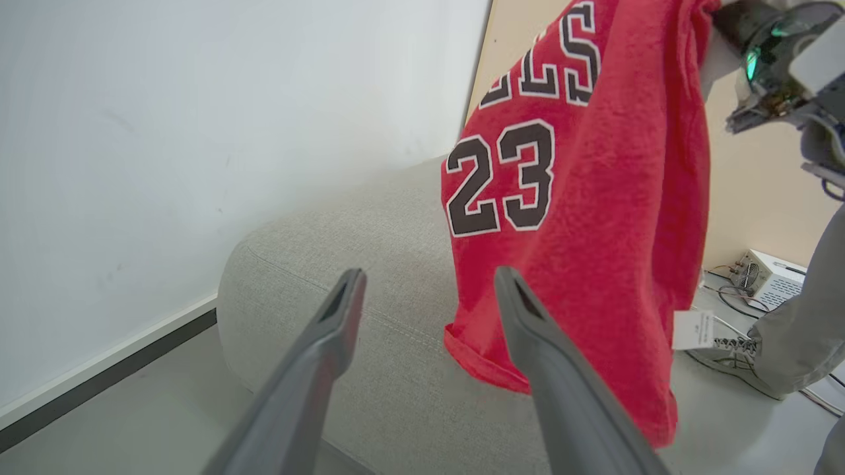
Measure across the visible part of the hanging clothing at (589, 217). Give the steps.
True span ≈ 16.6 cm
Opposite edges: (444, 209), (707, 225)
Span in the image = √((707 - 444)² + (225 - 209)²) = 263 px
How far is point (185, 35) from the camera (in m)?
0.45
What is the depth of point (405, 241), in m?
0.43
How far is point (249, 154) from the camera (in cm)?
61.5
